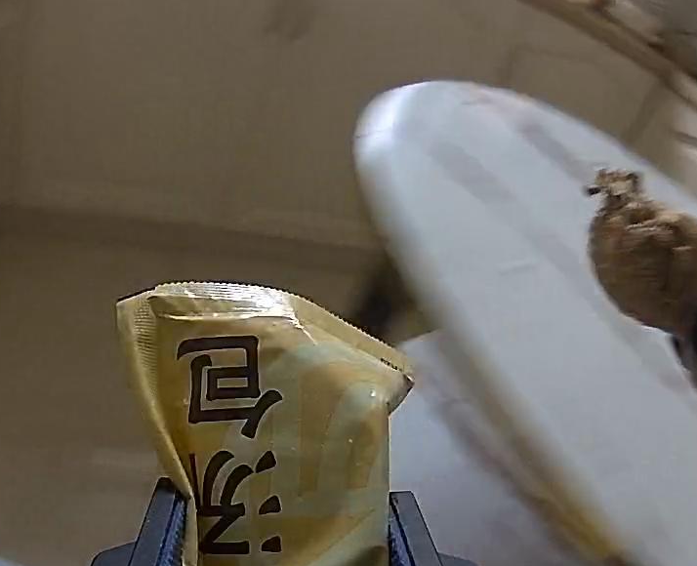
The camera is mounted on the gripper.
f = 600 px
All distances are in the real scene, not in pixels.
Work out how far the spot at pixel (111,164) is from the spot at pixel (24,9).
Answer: Around 0.35 meters, point to point.
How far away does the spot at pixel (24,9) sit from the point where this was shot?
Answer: It's about 0.83 meters away.
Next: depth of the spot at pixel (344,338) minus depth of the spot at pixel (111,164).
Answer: -0.96 meters.
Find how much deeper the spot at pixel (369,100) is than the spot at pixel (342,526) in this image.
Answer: Looks like 1.02 meters.
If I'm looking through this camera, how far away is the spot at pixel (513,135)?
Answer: Approximately 0.49 meters.
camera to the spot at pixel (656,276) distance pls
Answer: Close to 0.15 meters.
